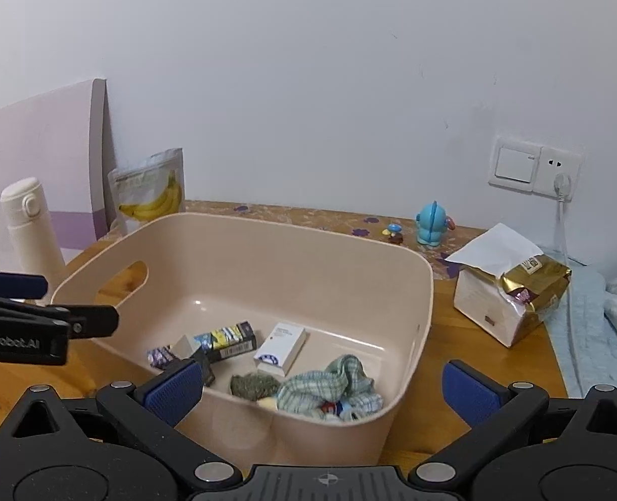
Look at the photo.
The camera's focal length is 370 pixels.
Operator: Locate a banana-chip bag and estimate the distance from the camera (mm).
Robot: 150,189, 530 millimetres
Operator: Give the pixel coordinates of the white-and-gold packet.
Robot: 512,285
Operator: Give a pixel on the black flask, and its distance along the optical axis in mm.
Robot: not in view
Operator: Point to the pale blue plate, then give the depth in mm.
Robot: can't see any pale blue plate
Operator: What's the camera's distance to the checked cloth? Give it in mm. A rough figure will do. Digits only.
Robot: 249
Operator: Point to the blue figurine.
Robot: 432,224
